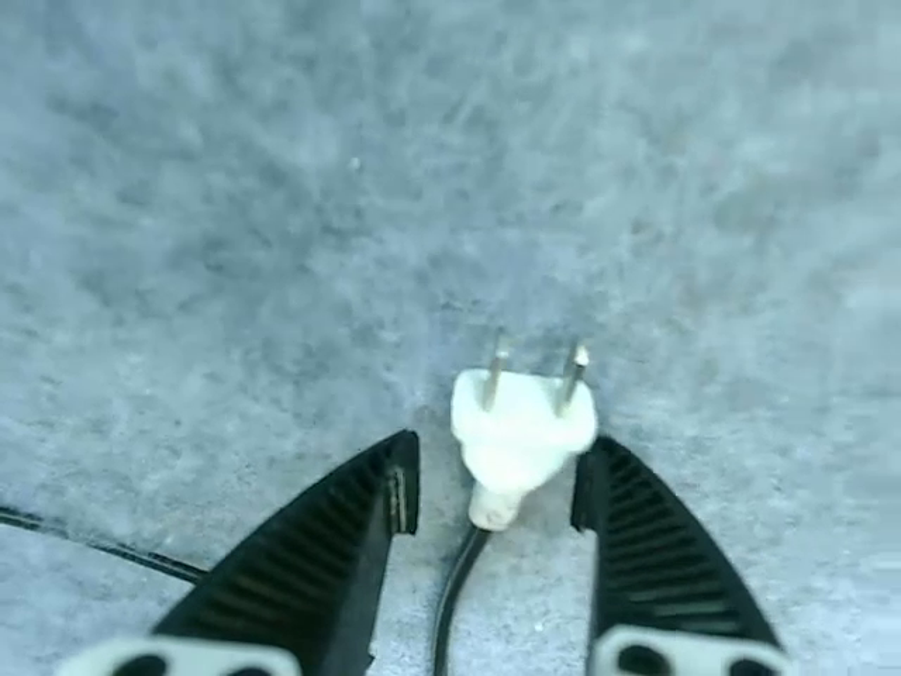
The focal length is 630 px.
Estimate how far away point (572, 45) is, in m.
0.074
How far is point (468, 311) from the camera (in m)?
0.103
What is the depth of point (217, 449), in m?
0.134
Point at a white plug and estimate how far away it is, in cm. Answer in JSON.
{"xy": [521, 423], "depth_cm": 10.5}
